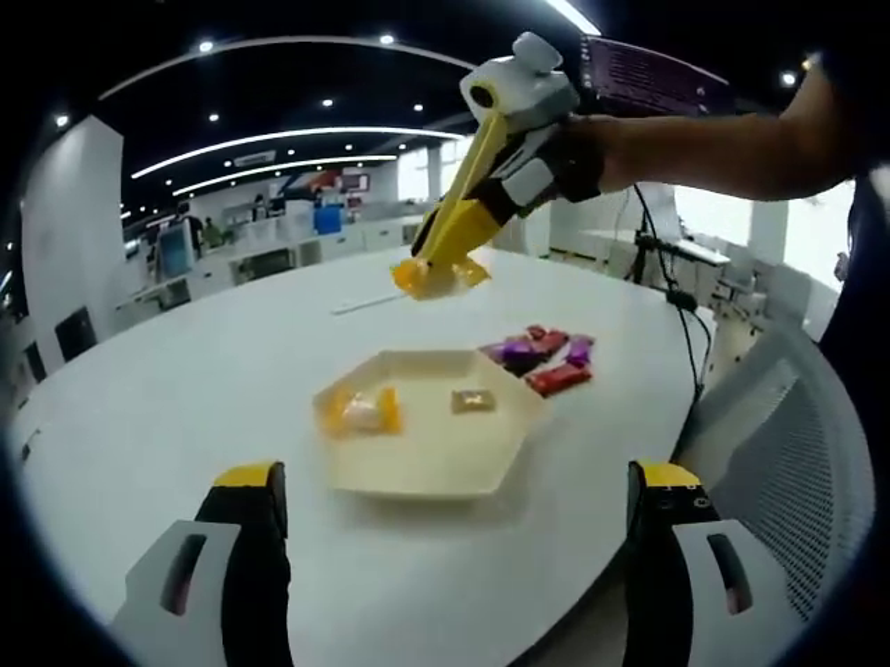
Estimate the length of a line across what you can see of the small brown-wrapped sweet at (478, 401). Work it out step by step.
Actual size ≈ 4.7 cm
Endpoints: (451, 401), (495, 401)
Apparent size = 495 - 451 = 44 px
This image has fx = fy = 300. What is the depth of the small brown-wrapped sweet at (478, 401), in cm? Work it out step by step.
Distance = focal length · actual size / apparent size = 300 · 4.7 / 44 = 32.0 cm
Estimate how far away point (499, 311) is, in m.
0.551
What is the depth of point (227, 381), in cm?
33.9
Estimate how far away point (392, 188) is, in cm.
534.2
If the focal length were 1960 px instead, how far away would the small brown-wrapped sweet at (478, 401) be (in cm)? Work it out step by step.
Distance = focal length · actual size / apparent size = 1960 · 4.7 / 44 = 209.4 cm
